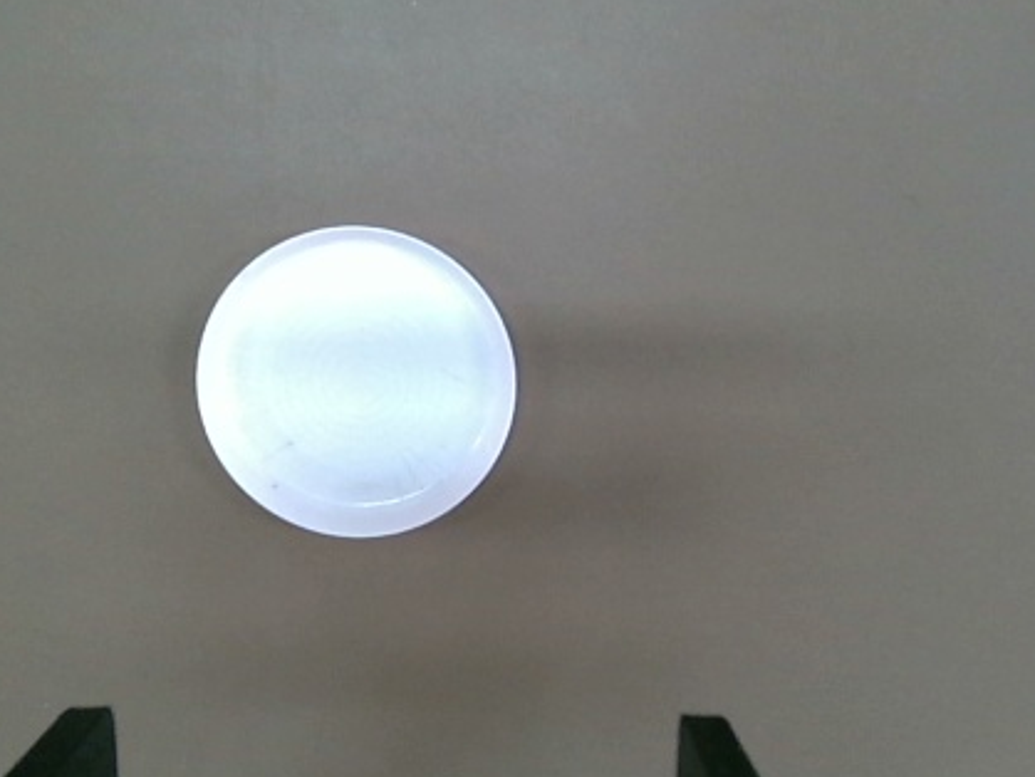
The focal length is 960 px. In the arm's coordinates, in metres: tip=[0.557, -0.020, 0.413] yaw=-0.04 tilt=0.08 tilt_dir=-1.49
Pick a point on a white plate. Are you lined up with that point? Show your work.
White plate: at (357, 377)
Where the gripper would land: (437, 357)
Error right in the image ≈ -0.048 m
Error up in the image ≈ -0.012 m
Image right, in the arm's axes = (cos(yaw), sin(yaw)) = (cos(-0.04), sin(-0.04)) = (0.999, -0.040)
Image up, in the arm's axes = (-sin(yaw), cos(yaw)) = (0.040, 0.999)
Move = error right × image right + error up × image up = -0.048 × (0.999, -0.040) + (-0.012) × (0.040, 0.999) = (-0.048, -0.010) m
Goal = tip + move = (0.557, -0.020) + (-0.048, -0.010) = (0.509, -0.030) m
Distance to move = √((-0.048)² + (-0.010)²) = 0.049 m
Lined up (within 0.02 m)? 0.049 ≥ 0.02, so no
